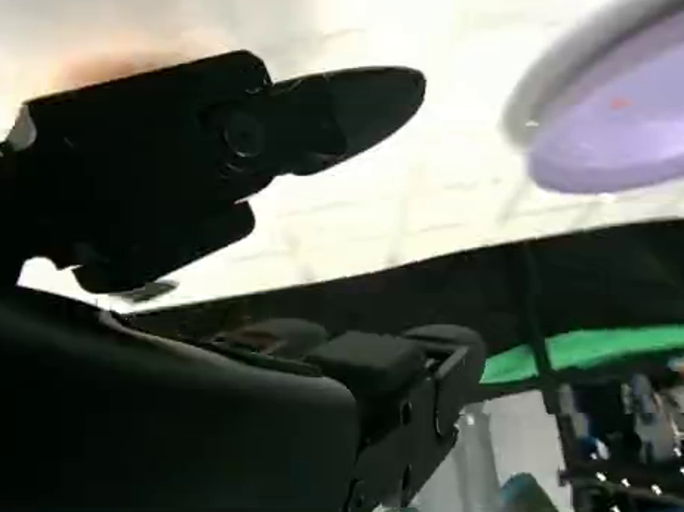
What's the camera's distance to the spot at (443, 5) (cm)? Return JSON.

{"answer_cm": 21.6}

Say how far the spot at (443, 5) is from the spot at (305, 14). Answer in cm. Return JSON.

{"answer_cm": 5.2}

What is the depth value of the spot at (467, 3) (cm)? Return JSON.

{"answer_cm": 21.8}

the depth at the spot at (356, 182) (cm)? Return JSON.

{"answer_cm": 37.0}

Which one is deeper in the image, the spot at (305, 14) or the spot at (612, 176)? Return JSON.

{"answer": "spot at (612, 176)"}

